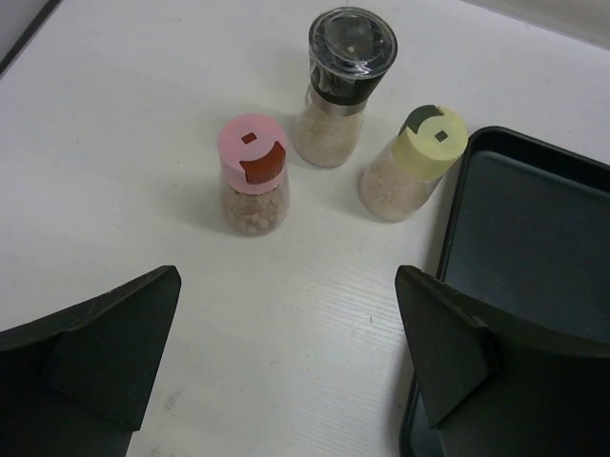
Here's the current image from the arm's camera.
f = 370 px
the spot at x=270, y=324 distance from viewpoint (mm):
318
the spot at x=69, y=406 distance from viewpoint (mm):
80
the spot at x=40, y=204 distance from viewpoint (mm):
334
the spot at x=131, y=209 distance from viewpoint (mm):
340
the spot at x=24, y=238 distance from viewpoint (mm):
323
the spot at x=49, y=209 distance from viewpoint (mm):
333
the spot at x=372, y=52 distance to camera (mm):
253
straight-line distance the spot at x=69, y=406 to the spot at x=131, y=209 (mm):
285
